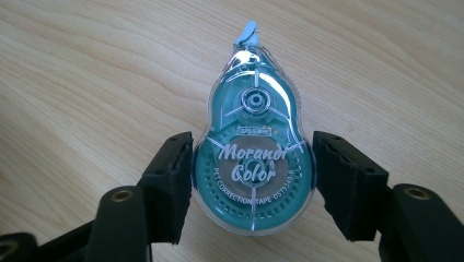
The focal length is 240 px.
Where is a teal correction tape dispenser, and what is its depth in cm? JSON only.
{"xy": [252, 147], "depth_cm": 8.1}
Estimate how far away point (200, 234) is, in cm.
14.3
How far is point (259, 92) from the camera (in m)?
0.085
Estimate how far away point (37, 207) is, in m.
0.145
